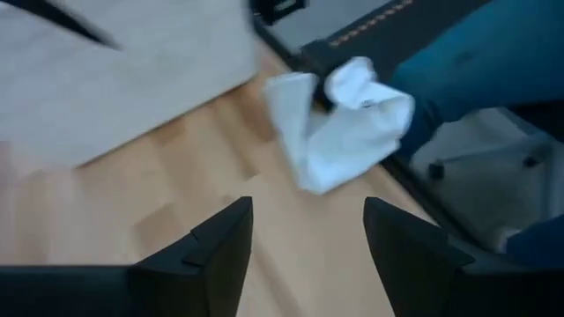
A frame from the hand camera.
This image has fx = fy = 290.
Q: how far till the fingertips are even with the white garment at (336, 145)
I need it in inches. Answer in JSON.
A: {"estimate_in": 5.9}
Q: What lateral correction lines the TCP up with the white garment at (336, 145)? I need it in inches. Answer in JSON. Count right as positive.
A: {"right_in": 1.4}
